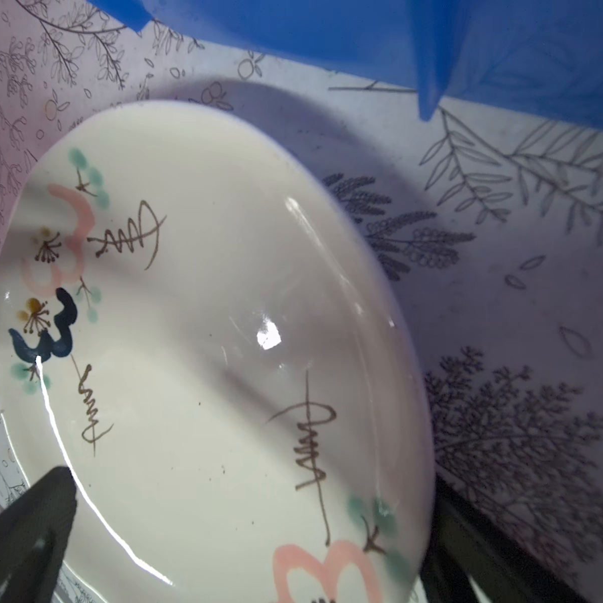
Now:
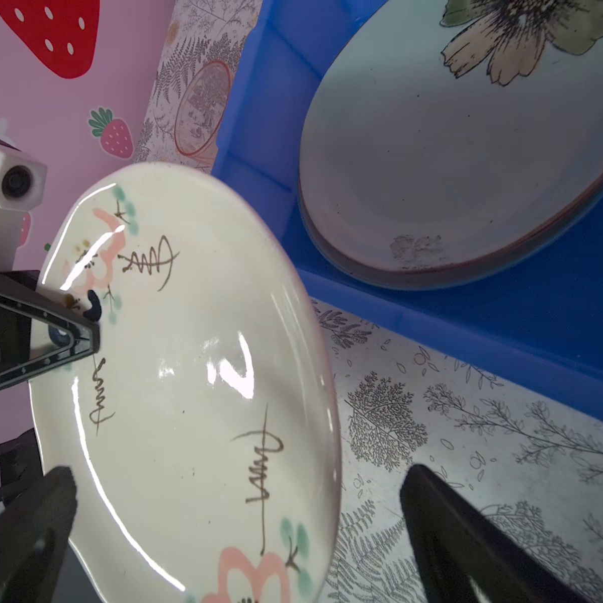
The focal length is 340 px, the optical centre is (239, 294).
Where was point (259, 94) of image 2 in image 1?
out of view
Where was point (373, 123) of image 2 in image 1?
out of view
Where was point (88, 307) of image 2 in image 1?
moved
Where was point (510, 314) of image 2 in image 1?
out of view
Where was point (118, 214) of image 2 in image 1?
moved
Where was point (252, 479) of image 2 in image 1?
moved
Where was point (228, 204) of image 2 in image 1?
moved
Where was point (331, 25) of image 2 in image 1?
out of view
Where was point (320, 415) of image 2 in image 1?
moved
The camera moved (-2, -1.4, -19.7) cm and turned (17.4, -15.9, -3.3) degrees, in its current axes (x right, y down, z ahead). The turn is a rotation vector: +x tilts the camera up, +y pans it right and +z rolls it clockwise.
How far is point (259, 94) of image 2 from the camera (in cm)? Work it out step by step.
Same point in image 1: out of view, so can't triangulate
Estimated depth ≈ 27.3 cm
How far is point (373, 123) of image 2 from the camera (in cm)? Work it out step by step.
Same point in image 1: out of view, so can't triangulate
Estimated depth ≈ 25.5 cm
